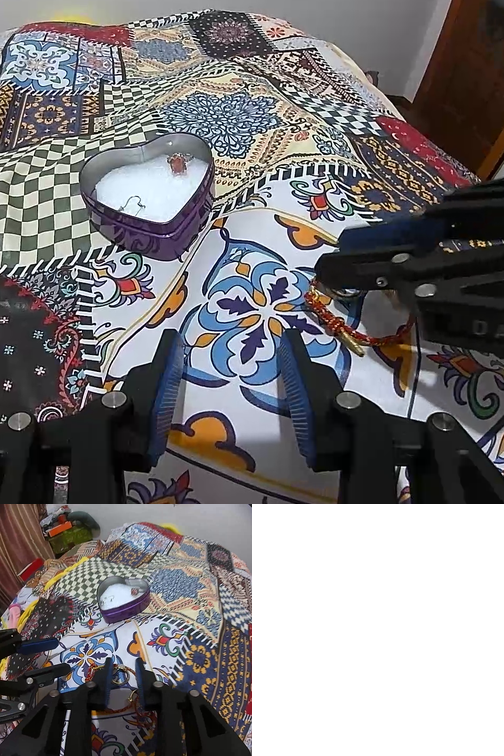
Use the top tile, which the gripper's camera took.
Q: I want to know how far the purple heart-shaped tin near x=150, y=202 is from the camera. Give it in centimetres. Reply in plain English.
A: The purple heart-shaped tin near x=150, y=202 lies at roughly 21.1 centimetres from the camera.
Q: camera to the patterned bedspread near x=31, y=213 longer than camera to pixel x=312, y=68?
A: no
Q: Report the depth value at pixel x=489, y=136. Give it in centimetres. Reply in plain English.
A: From where the picture was taken, pixel x=489, y=136 is about 138.9 centimetres away.
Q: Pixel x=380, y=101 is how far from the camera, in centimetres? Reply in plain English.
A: Pixel x=380, y=101 lies at roughly 52.7 centimetres from the camera.
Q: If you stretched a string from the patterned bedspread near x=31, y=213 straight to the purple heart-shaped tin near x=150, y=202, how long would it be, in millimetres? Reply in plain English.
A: The distance separating the patterned bedspread near x=31, y=213 and the purple heart-shaped tin near x=150, y=202 is roughly 110 millimetres.
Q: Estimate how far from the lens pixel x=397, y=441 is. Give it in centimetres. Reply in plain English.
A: Looking through the camera, pixel x=397, y=441 is about 5.9 centimetres away.
